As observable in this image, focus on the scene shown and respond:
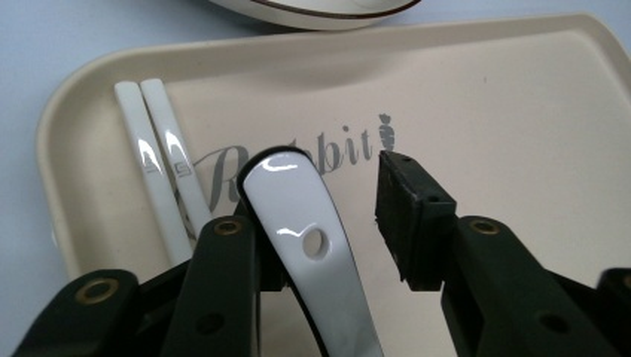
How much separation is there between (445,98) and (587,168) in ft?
0.388

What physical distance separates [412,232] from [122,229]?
8.4 cm

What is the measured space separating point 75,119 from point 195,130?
35 mm

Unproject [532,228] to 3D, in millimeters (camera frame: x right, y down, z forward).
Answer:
(115, 26, 170)

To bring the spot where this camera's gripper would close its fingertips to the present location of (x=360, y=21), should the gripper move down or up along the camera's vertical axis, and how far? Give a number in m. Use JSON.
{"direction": "up", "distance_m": 0.058}

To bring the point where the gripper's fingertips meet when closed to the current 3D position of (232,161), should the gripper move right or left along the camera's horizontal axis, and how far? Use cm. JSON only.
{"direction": "left", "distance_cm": 3.5}

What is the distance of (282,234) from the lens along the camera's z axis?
0.072 m

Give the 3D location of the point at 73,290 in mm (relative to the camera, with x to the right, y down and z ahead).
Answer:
(-41, 19, 55)

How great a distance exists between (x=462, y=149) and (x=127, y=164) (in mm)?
151

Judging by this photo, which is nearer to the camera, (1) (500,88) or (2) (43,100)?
(2) (43,100)

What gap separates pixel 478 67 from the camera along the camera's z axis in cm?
19.4

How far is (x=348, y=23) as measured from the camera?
0.417 ft

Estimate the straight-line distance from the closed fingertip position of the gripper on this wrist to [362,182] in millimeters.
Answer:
33

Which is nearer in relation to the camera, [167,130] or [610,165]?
[167,130]

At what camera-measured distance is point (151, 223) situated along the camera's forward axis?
10.1cm

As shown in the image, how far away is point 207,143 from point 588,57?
0.309 metres

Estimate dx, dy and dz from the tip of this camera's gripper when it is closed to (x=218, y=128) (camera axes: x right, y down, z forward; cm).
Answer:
(-4.0, -1.4, 1.1)

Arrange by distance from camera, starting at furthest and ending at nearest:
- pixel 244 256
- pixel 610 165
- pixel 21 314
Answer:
1. pixel 610 165
2. pixel 21 314
3. pixel 244 256

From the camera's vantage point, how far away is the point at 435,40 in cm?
17.9

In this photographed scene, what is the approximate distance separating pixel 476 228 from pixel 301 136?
7.8cm

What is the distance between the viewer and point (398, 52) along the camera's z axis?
168 millimetres

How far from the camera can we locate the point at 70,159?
0.308 ft

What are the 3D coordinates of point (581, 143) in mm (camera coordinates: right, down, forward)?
(179, -24, 216)

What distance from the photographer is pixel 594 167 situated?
213mm

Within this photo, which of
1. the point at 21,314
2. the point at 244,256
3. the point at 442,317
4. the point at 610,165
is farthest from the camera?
the point at 610,165

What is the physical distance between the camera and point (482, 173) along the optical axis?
168mm

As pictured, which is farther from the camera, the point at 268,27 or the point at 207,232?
the point at 268,27
